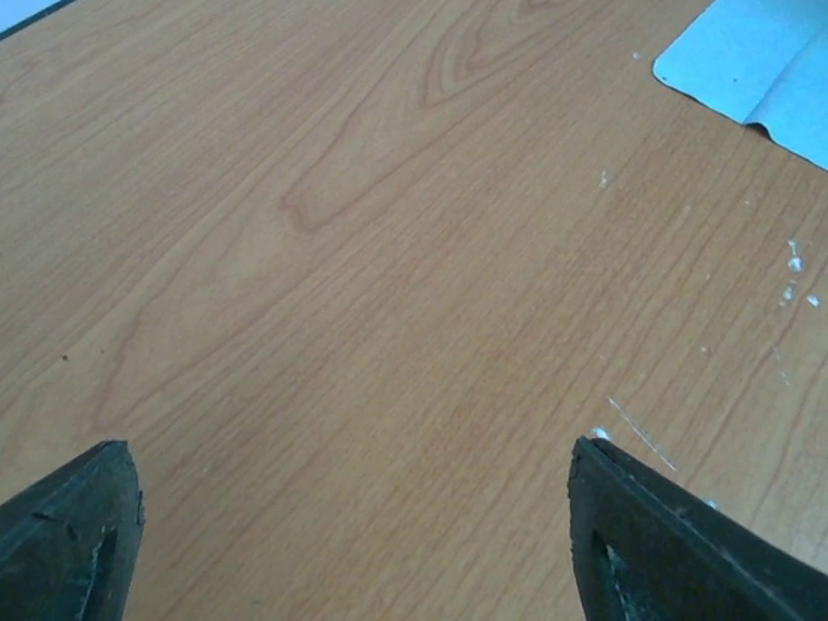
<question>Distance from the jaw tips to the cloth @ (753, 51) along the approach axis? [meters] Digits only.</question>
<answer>0.251</answer>
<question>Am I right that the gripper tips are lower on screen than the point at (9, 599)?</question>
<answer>no</answer>
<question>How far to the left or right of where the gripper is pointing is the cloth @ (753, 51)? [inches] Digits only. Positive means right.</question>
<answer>8.3</answer>
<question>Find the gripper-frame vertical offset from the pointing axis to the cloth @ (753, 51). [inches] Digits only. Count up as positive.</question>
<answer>1.8</answer>
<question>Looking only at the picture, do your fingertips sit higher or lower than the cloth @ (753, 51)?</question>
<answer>lower</answer>
